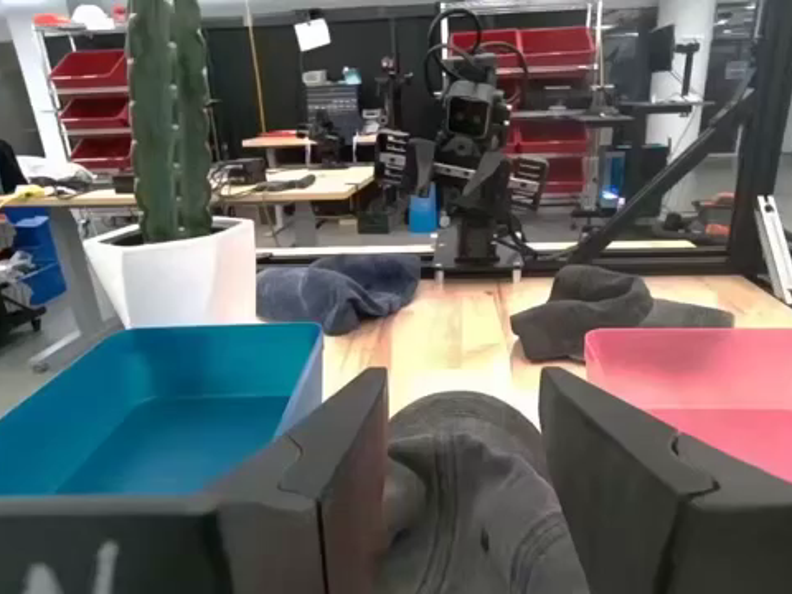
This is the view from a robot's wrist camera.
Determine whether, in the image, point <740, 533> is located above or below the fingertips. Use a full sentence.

In the image, point <740, 533> is below the fingertips.

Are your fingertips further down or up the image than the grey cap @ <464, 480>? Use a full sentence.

In the image, the fingertips appear further up.

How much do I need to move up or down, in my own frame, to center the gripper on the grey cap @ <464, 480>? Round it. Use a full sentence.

The up/down offset of the grey cap @ <464, 480> from the tool axis, in the gripper's own frame, is 14 cm down.

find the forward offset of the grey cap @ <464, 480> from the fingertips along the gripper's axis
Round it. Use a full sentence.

Depth-wise, along the approach, the grey cap @ <464, 480> lies in front of the fingers by 15 cm.

